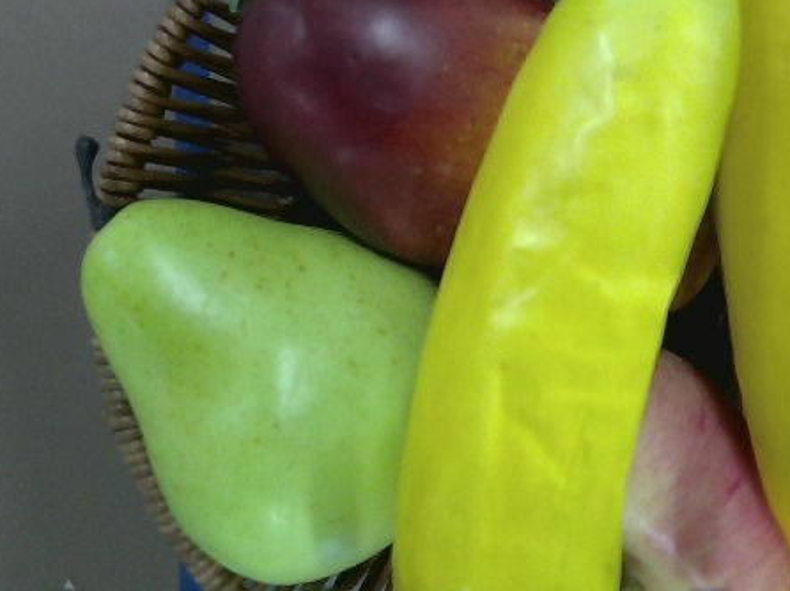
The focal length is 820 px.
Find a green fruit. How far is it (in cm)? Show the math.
Position in the image: (261, 338)
Endpoints: (210, 554), (268, 219)
Size in the image = √((268 - 210)² + (554 - 219)²) = 340 px
Physical size ≈ 6.9 cm
Depth = focal length · physical size / size in the image = 820 · 6.9 / 340 = 16.6 cm
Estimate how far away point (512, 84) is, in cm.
14.8
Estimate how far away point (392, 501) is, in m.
0.161
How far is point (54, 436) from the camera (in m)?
0.246
